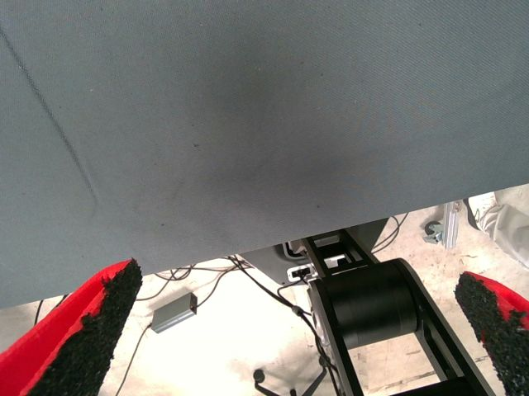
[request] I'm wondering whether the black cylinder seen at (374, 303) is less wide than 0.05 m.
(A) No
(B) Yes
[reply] A
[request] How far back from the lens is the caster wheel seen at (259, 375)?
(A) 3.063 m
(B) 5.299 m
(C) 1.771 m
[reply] C
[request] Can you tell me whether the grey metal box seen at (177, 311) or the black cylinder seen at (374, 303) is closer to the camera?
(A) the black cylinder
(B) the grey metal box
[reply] A
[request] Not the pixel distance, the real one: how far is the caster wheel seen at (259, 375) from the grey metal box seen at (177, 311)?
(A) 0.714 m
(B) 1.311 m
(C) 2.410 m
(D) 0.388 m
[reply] A
